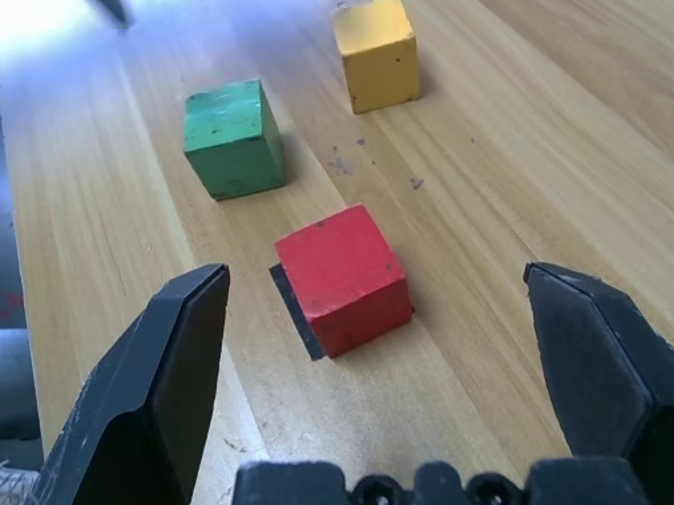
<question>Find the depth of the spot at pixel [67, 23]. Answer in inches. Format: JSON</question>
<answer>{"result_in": 16.7}</answer>
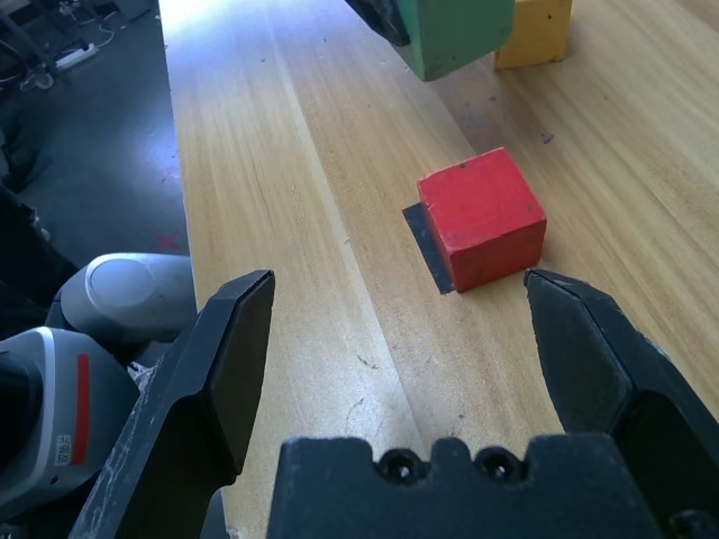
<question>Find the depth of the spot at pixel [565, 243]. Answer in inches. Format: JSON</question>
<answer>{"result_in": 8.1}</answer>
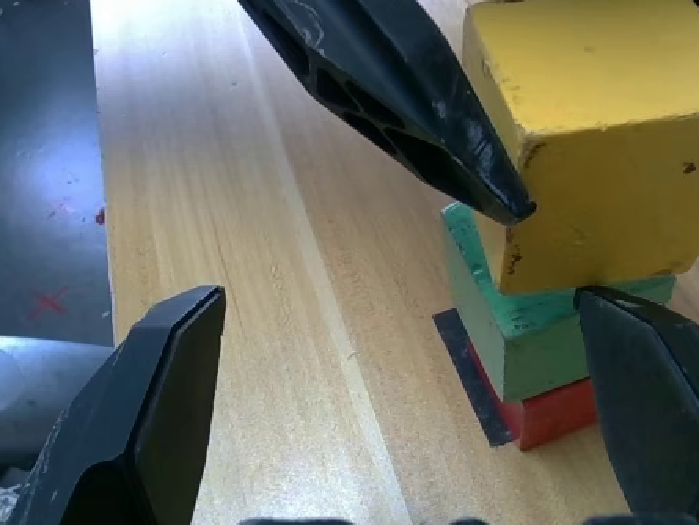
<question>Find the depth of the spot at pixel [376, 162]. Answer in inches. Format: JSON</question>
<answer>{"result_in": 11.4}</answer>
